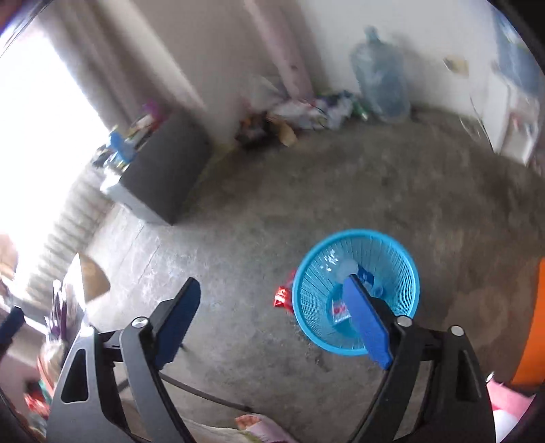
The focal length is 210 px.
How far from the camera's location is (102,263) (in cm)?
128.1

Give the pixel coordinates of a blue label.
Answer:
[361,273]

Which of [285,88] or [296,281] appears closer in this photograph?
[296,281]

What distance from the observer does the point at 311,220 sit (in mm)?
713

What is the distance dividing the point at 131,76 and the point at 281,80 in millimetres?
979

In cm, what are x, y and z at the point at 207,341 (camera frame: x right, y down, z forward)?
(-21.5, 40.0, 62.1)

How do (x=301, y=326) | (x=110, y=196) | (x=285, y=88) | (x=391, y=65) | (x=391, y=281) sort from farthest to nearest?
(x=285, y=88) → (x=110, y=196) → (x=391, y=65) → (x=391, y=281) → (x=301, y=326)

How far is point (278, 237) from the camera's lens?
73.6 cm

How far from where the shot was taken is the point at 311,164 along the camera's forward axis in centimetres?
85.9

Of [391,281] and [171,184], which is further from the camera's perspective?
[171,184]

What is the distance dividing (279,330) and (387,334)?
56.2cm

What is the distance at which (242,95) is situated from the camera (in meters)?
1.107

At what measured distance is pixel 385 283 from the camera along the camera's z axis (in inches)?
16.48

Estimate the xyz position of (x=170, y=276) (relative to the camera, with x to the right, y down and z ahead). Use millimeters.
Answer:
(-451, 234, 858)

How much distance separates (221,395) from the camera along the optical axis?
492 millimetres

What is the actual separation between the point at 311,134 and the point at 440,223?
2.431 ft

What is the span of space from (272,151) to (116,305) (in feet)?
4.143

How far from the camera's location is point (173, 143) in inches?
39.81
